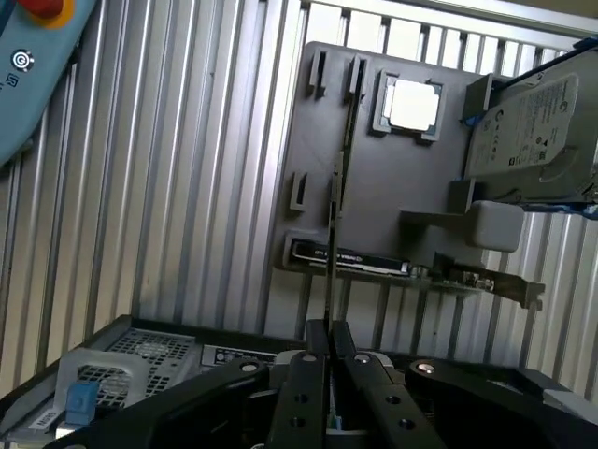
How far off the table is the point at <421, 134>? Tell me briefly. It's 0.022 metres up.
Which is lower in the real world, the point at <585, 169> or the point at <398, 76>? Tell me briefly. It's the point at <398, 76>.
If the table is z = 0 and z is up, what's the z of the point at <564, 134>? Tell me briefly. Its height is 0.131 metres.
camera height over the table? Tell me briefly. It's 0.357 metres up.
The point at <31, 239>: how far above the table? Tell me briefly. It's 0.000 metres up.
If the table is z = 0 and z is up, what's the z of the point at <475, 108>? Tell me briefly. Its height is 0.037 metres.
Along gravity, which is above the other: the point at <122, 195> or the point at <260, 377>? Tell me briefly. The point at <260, 377> is higher.
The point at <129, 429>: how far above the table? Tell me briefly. It's 0.282 metres up.
